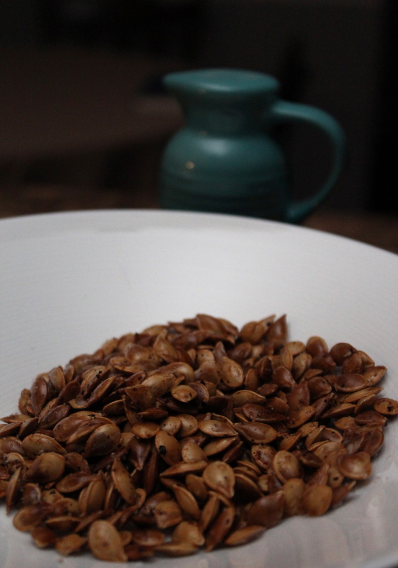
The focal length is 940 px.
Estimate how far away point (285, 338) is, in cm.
46.9
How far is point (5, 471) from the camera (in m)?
0.41
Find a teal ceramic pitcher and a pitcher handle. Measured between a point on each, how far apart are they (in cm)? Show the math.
Teal ceramic pitcher: pixel (238, 147), depth ≈ 56.9 cm
Pitcher handle: pixel (336, 143), depth ≈ 59.4 cm
Gap across the image ≈ 6.3 cm
Depth gap = 59.4 - 56.9 = 2.5 cm
Distance = √(gap across the image² + depth gap²) = √(6.3² + 2.5²) = 6.8 cm
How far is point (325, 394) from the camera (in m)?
0.43
